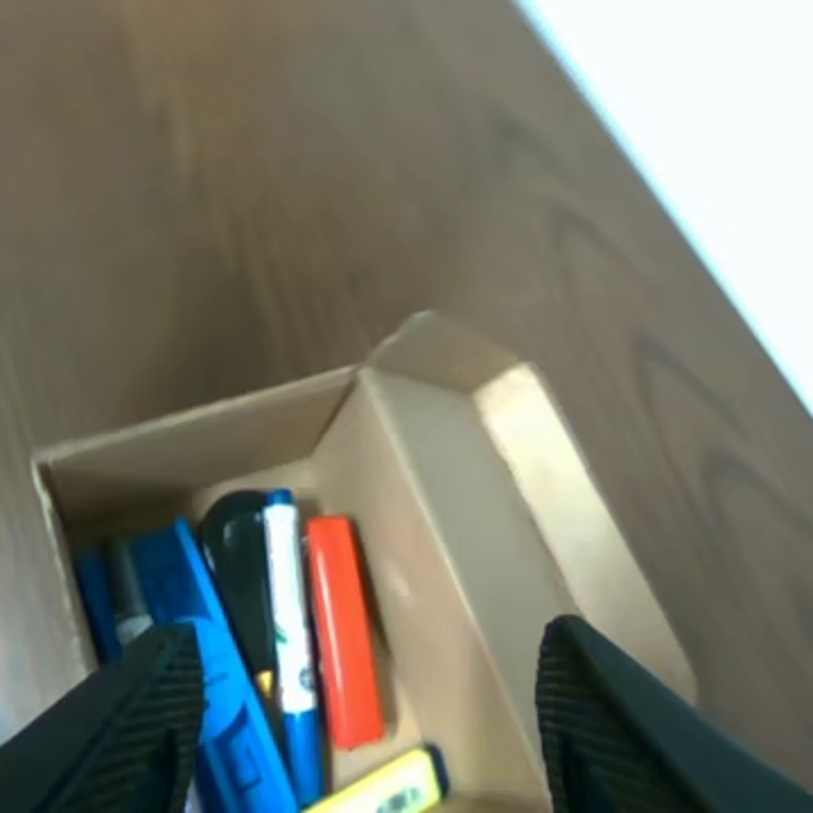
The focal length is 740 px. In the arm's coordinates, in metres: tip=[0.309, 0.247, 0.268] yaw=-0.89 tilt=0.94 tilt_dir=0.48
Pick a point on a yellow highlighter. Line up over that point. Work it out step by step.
Yellow highlighter: pixel (389, 780)
Going straight down, the gripper lands at: (213, 750)
Offset right in the picture: about 0.080 m
Offset up in the picture: about -0.011 m
Picture right, in the arm's axes = (cos(yaw), sin(yaw)) = (cos(-0.89), sin(-0.89)) = (0.629, -0.777)
Picture up, in the arm's axes = (-sin(yaw), cos(yaw)) = (0.777, 0.629)
Move = offset right * picture right + offset up * picture up = 0.080 * (0.629, -0.777) + (-0.011) * (0.777, 0.629) = (0.042, -0.069) m
Target = tip + move = (0.309, 0.247) + (0.042, -0.069) = (0.351, 0.178) m
Length of the move = sqrt(0.042^2 + (-0.069)^2) = 0.081 m
Lined up before the move (within 0.02 m)? 0.081 >= 0.02, so no
